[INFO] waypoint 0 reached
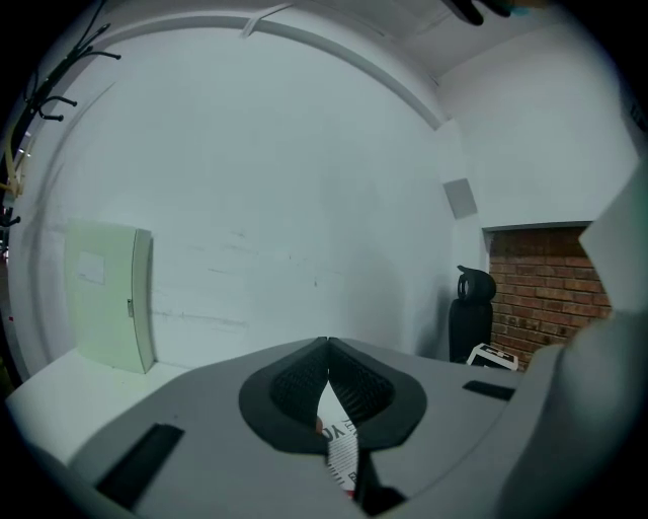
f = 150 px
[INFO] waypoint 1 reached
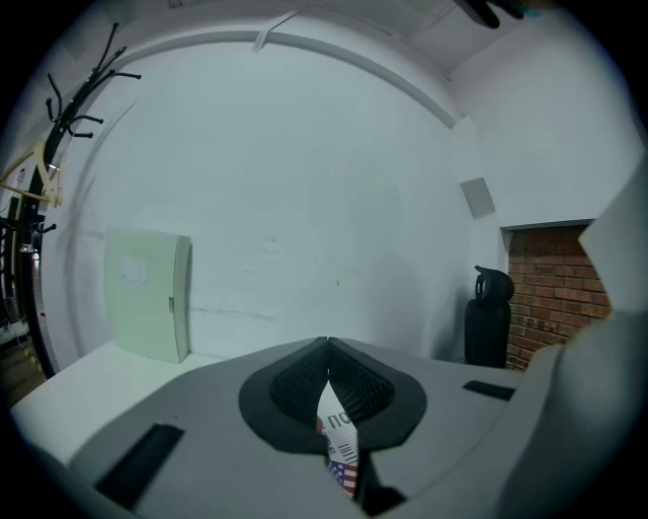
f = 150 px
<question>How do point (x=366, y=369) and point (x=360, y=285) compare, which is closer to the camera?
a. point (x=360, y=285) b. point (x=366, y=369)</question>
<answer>b.</answer>
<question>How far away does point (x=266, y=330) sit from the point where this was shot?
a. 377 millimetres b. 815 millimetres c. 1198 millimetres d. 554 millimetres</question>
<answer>a.</answer>
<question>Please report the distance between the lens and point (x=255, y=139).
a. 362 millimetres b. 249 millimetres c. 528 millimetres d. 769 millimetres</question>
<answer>a.</answer>
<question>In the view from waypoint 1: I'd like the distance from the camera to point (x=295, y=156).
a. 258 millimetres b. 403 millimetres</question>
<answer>b.</answer>
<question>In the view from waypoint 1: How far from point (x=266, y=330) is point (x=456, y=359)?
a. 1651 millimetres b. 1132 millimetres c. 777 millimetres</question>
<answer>b.</answer>
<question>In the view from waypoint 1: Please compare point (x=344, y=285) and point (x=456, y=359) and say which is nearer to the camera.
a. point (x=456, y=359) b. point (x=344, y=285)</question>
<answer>b.</answer>
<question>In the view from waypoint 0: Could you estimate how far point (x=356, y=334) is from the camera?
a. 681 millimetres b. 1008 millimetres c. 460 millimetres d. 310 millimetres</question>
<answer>c.</answer>
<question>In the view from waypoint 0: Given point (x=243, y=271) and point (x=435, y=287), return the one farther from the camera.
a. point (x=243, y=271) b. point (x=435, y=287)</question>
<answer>b.</answer>
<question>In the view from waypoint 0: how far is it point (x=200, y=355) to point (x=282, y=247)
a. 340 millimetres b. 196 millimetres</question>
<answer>a.</answer>
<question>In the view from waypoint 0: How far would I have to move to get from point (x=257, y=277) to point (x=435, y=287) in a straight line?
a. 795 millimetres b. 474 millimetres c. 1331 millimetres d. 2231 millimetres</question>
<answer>a.</answer>
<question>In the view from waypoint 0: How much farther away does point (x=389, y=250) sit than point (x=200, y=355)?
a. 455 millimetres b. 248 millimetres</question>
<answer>b.</answer>
